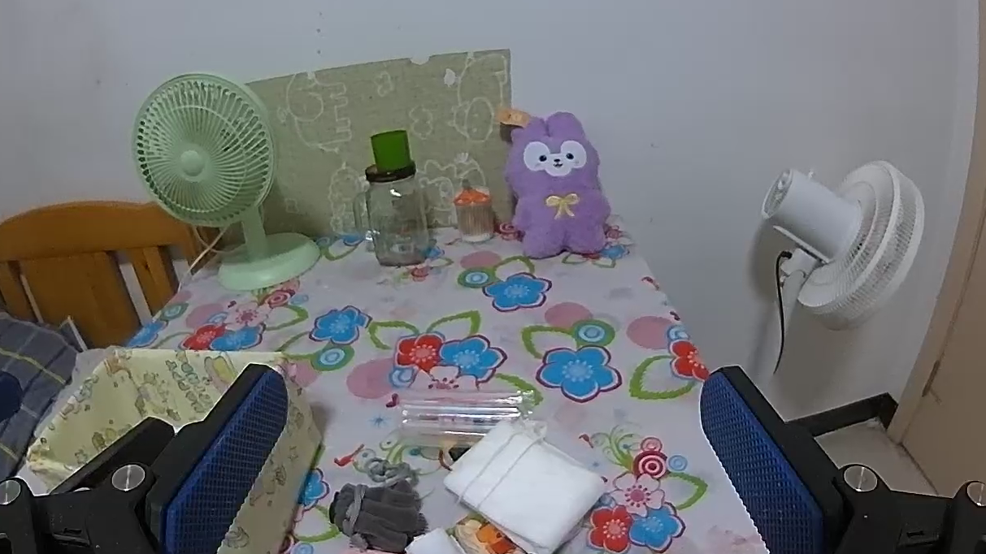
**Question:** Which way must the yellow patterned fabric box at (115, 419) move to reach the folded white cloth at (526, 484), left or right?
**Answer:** right

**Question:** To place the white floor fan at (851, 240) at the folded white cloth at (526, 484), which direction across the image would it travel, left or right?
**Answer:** left

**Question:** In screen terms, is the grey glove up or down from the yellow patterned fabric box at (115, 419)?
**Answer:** down

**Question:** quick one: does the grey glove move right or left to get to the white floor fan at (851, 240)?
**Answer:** right

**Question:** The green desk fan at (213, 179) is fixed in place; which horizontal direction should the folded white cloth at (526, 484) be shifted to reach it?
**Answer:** left

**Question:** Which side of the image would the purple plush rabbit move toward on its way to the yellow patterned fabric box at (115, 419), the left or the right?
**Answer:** left

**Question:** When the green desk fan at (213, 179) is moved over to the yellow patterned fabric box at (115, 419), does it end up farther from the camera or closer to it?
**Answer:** closer

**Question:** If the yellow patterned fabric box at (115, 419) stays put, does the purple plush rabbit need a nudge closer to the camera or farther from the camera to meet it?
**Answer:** closer

